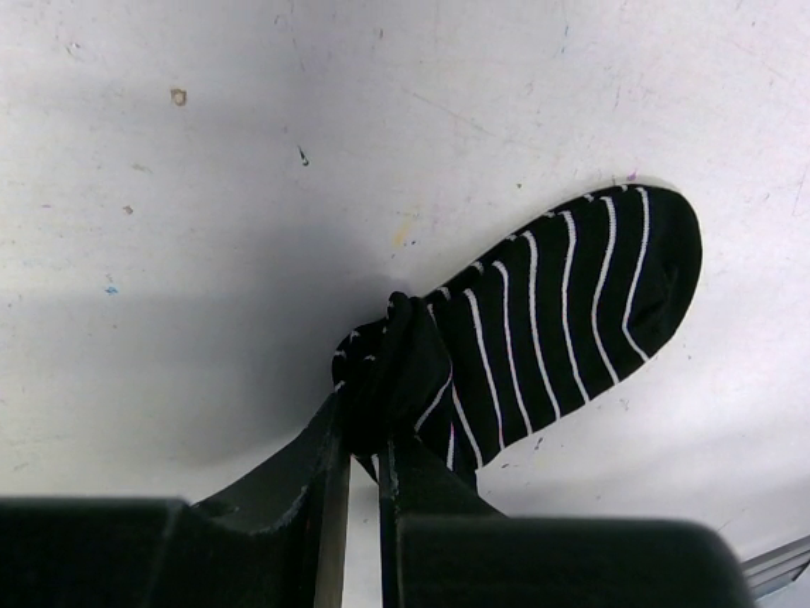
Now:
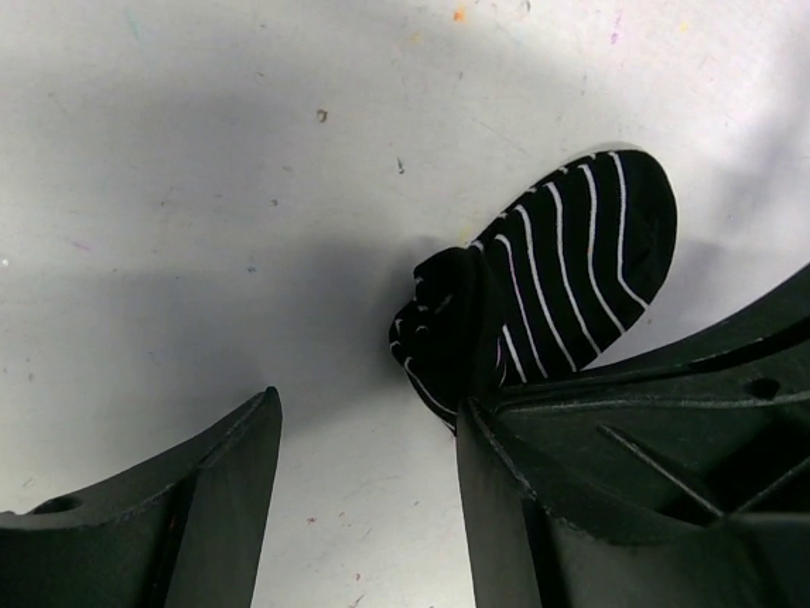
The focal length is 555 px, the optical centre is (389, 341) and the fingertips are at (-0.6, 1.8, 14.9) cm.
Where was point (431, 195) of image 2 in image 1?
[352, 189]
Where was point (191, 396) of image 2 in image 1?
[52, 433]
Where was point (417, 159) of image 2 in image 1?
[327, 145]
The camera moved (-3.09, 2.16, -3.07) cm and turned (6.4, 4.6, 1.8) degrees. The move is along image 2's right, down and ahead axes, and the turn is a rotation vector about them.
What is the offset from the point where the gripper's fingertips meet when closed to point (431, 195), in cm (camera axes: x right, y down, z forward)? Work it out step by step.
In image 1: (352, 189)
Lens distortion: small
Corrected for the turn = (352, 189) rotated by (-6.4, -4.6, -1.8) degrees = (305, 255)
Shift in x = 305 − 431 = -126 px
Pixels from centre = 305 − 389 = -84 px
Depth = (focal length × move right − pixels from centre × move ahead) / shift = (555 × (-3.09) − (-84) × (-3.07)) / (-126) = (-1714.95 − 257.88) / (-126) = -1972.83 / (-126) = 15.7 cm
Right of the camera = (x − centre x) × depth / focal length = (431 − 389) × 15.7 / 555 = 1.2 cm
Down from the camera = (y − centre y) × depth / focal length = (195 − 341) × 15.7 / 555 = -4.1 cm
From the fingertips = (right, down, depth) − fingertips = (1.2, -4.1, 15.7) − (-0.6, 1.8, 14.9) = (1.8, -5.9, 0.8) cm
Between the fingers? no
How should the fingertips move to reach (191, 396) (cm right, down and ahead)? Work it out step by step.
In image 1: (52, 433)
Lens distortion: small
Corrected for the turn = (52, 433) rotated by (-6.4, -4.6, -1.8) degrees = (-18, 518)
Shift in x = -18 − 191 = -209 px
Pixels from centre = -18 − 389 = -407 px
Depth = (focal length × move right − pixels from centre × move ahead) / shift = (555 × (-3.09) − (-407) × (-3.07)) / (-209) = (-1714.95 − 1249.49) / (-209) = -2964.44 / (-209) = 14.2 cm
Right of the camera = (x − centre x) × depth / focal length = (191 − 389) × 14.2 / 555 = -5.1 cm
Down from the camera = (y − centre y) × depth / focal length = (396 − 341) × 14.2 / 555 = 1.4 cm
From the fingertips = (right, down, depth) − fingertips = (-5.1, 1.4, 14.2) − (-0.6, 1.8, 14.9) = (-4.5, -0.4, -0.7) cm
Between the fingers? maybe
